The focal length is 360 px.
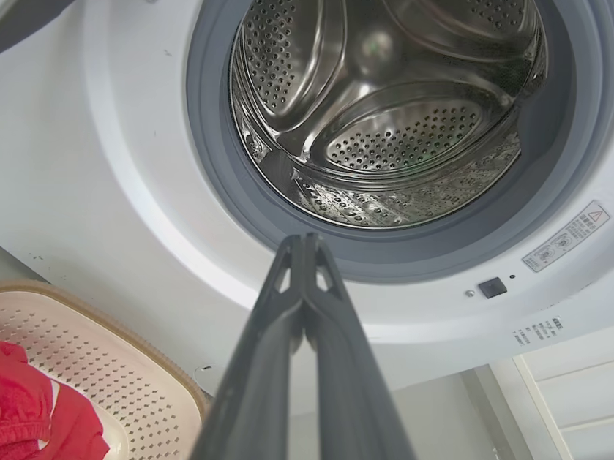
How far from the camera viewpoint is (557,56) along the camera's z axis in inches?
10.39

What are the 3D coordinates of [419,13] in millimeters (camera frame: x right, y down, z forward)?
(176, -339, 554)

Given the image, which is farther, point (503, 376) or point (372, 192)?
point (503, 376)

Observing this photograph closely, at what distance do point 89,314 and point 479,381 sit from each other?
1714mm

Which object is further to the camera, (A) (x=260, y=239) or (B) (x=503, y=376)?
(B) (x=503, y=376)

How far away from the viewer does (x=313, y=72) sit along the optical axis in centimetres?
64.4

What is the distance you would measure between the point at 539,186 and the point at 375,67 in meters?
0.404

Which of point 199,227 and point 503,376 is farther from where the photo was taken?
point 503,376

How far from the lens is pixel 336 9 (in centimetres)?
57.1

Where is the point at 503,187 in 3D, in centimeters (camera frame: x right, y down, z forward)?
(19.9, -4.3, 36.3)

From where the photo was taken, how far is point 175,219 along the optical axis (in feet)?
1.293

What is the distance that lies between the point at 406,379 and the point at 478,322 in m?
0.128

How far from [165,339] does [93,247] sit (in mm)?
165

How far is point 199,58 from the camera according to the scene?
11.47 inches

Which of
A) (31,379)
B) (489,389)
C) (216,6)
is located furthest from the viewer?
(489,389)

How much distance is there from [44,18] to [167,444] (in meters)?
0.452

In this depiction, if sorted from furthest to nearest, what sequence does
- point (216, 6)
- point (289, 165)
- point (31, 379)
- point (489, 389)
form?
1. point (489, 389)
2. point (289, 165)
3. point (31, 379)
4. point (216, 6)

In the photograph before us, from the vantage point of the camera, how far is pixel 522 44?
556 millimetres

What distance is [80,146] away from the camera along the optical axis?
337 millimetres

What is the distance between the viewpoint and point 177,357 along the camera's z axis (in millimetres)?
527

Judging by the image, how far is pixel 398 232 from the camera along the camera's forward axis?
0.436 meters

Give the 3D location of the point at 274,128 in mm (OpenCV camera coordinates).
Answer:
(-65, -204, 725)

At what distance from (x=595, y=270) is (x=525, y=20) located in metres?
0.411
